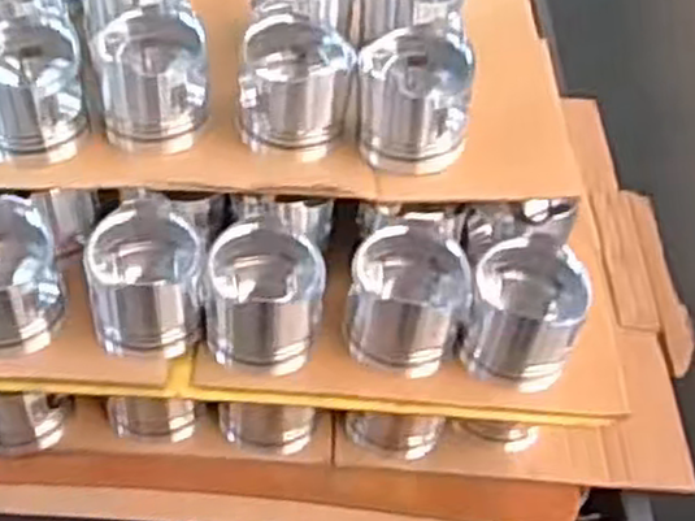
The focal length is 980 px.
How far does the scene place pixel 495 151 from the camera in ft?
3.19

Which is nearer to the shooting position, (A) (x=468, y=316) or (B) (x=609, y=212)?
(A) (x=468, y=316)

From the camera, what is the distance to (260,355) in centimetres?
75.3

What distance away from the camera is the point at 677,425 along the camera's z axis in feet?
2.88

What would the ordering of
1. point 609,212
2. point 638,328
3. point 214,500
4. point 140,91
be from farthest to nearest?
point 609,212 > point 638,328 > point 214,500 > point 140,91

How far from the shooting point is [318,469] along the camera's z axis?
2.688 ft

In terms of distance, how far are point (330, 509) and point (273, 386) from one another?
0.13m

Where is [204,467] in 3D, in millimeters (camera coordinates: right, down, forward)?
(-122, 177, 834)

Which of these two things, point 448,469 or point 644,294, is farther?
point 644,294

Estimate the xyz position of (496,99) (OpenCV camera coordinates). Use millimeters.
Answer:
(146, -158, 980)

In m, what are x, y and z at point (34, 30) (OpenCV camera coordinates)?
(-0.242, -0.178, 0.748)

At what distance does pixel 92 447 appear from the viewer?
831mm

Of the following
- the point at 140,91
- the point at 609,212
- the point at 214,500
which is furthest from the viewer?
the point at 609,212

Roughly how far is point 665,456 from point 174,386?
42.4 cm

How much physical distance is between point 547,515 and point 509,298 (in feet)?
0.59

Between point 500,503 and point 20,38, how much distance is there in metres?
0.54

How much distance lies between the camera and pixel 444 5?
832 millimetres

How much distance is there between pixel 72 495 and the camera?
82.6 centimetres

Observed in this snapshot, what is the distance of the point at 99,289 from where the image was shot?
0.72 m

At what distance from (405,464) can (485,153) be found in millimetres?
318

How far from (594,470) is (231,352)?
1.091 ft

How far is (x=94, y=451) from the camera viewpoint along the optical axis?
832mm
